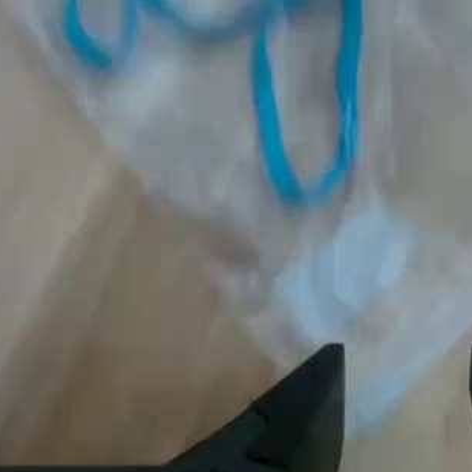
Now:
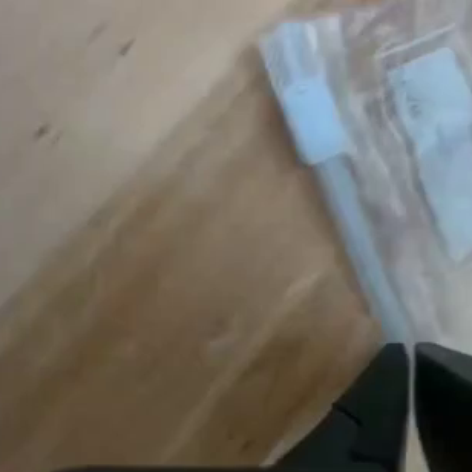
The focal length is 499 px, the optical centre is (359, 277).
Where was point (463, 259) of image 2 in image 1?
hidden
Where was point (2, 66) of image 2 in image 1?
out of view
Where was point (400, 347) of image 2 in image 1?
on the gripper
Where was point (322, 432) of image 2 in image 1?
on the gripper
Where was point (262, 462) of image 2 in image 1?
on the gripper
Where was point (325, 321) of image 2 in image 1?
out of view
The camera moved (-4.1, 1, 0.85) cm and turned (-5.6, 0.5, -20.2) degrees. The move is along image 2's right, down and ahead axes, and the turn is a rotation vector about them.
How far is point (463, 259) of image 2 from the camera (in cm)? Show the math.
In image 1: hidden, so can't triangulate
Estimated depth ≈ 12.2 cm
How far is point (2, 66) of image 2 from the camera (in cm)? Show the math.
In image 1: out of view, so can't triangulate
Estimated depth ≈ 7.1 cm
